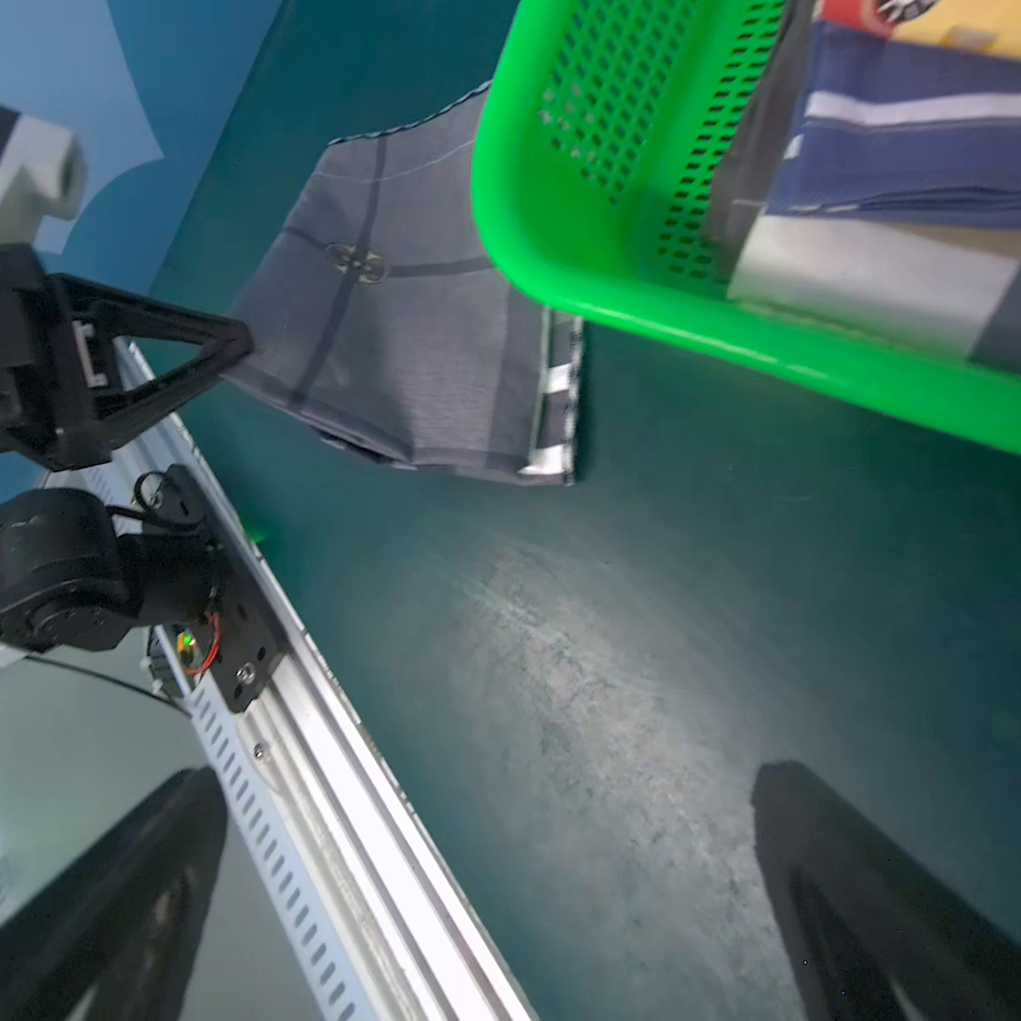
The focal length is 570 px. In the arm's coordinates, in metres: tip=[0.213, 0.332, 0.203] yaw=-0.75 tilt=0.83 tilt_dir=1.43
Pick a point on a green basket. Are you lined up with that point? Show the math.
Green basket: pixel (624, 82)
Going straight down, the gripper lands at: (701, 688)
Error right in the picture ≈ -0.007 m
Error up in the picture ≈ 0.251 m
Picture right, in the arm's axes = (cos(yaw), sin(yaw)) = (cos(-0.75), sin(-0.75)) = (0.732, -0.682)
Picture up, in the arm's axes = (-sin(yaw), cos(yaw)) = (0.682, 0.732)
Move = error right × picture right + error up × picture up = -0.007 × (0.732, -0.682) + 0.251 × (0.682, 0.732) = (0.166, 0.189) m
New position = tip + move = (0.213, 0.332) + (0.166, 0.189) = (0.379, 0.521) m
Distance to move = √(0.166² + 0.189²) = 0.252 m
Lined up (within 0.02 m)? 0.252 ≥ 0.02, so no
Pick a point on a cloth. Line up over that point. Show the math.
Cloth: pixel (408, 356)
Going straight down, the gripper lands at: (701, 688)
Error right in the picture ≈ -0.161 m
Error up in the picture ≈ 0.179 m
Picture right, in the arm's axes = (cos(yaw), sin(yaw)) = (cos(-0.75), sin(-0.75)) = (0.732, -0.682)
Picture up, in the arm's axes = (-sin(yaw), cos(yaw)) = (0.682, 0.732)
Move = error right × picture right + error up × picture up = -0.161 × (0.732, -0.682) + 0.179 × (0.682, 0.732) = (0.004, 0.241) m
New position = tip + move = (0.213, 0.332) + (0.004, 0.241) = (0.217, 0.573) m
Distance to move = √(0.004² + 0.241²) = 0.241 m
Lined up already (within 0.02 m)? 0.241 ≥ 0.02, so no
